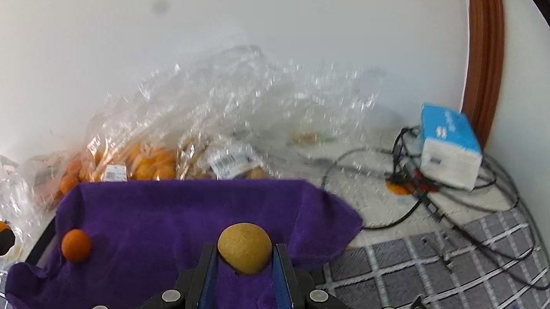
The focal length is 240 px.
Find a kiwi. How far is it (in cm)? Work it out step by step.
Pixel: (245, 247)
Edges: (224, 230), (267, 264)
Size in pixels = √((267 - 224)² + (264 - 230)²) = 55 px
Real size ≈ 2.7 cm
Depth = focal length × real size / size in pixels = 240 × 2.7 / 55 = 11.8 cm
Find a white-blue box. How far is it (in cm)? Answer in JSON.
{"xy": [441, 152], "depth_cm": 21.6}
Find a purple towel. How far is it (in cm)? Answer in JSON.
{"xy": [148, 231], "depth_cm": 25.0}
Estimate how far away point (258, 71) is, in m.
0.283
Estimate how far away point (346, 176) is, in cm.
26.4
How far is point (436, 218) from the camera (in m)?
0.197
